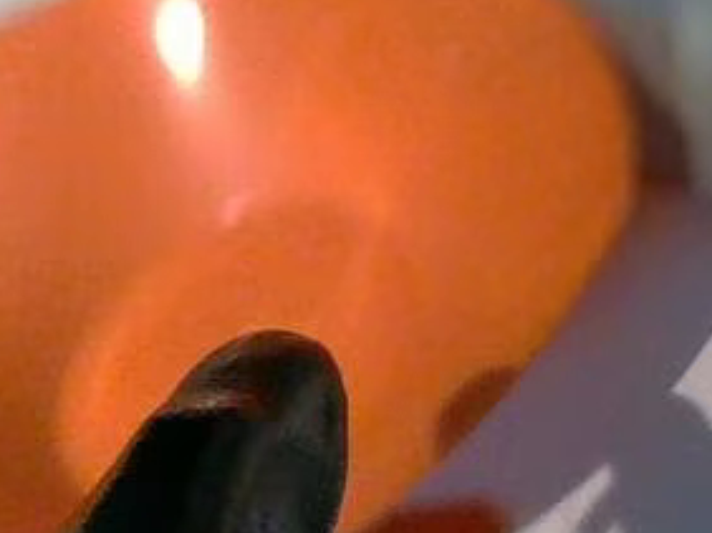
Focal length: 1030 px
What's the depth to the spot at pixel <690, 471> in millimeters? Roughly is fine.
Somewhere near 183 mm.
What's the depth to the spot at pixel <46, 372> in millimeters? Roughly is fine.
Somewhere near 254 mm.
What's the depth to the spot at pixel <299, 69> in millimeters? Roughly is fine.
Somewhere near 248 mm.
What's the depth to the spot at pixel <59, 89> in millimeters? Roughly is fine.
Somewhere near 261 mm.
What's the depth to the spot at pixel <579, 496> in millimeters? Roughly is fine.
Somewhere near 189 mm.
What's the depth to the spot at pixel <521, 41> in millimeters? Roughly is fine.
Somewhere near 199 mm.
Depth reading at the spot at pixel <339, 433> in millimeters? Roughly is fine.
The camera is 100 mm from the spot at pixel <339, 433>.
